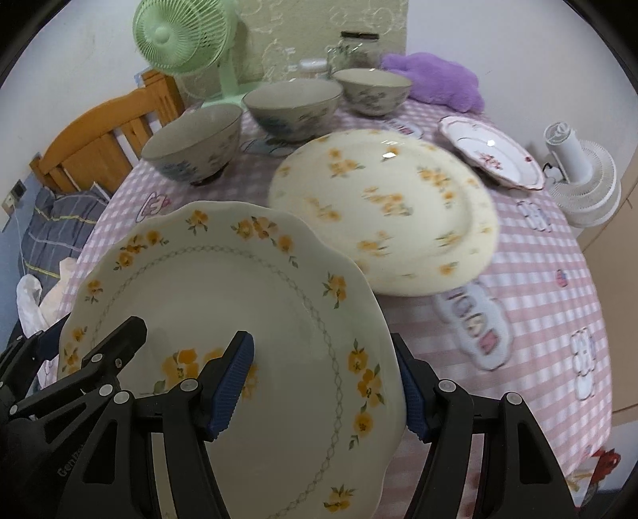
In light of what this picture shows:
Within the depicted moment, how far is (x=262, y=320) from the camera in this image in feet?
0.428

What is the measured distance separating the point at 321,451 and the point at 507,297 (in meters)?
0.193

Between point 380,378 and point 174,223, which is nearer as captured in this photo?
point 380,378

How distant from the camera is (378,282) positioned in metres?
0.148

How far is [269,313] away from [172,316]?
6.7cm

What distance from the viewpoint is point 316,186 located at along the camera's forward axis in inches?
8.53

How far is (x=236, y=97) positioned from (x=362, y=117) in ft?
0.838

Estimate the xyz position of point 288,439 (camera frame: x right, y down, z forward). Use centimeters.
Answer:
(-1.4, 8.3, 10.3)

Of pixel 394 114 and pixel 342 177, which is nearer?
pixel 342 177

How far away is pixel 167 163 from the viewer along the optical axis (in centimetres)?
18.8

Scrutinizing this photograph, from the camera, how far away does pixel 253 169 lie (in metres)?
0.266

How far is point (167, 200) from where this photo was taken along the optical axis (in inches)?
9.92

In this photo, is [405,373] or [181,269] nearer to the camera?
[405,373]

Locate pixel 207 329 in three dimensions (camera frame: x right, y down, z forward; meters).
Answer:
(-0.065, 0.033, 0.133)

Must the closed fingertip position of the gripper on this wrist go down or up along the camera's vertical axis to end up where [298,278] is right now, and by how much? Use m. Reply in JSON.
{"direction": "up", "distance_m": 0.034}

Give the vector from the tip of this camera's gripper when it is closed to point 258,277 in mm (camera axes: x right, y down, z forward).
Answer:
(-34, -35, 7)

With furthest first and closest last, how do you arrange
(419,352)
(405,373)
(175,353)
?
(419,352) → (175,353) → (405,373)

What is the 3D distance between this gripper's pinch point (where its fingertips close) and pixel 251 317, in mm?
40

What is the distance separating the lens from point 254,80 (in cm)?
43.3

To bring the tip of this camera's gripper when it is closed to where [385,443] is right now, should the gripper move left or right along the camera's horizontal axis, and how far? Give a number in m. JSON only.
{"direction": "right", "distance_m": 0.025}

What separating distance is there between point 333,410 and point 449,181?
0.226 meters

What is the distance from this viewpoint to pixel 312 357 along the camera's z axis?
0.117 meters

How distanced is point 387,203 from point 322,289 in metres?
0.140

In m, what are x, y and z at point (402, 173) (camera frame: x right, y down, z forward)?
(0.090, -0.105, 0.233)

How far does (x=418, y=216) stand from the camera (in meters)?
0.208

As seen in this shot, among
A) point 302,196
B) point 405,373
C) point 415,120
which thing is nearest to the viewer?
point 405,373

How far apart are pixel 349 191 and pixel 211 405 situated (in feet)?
0.692
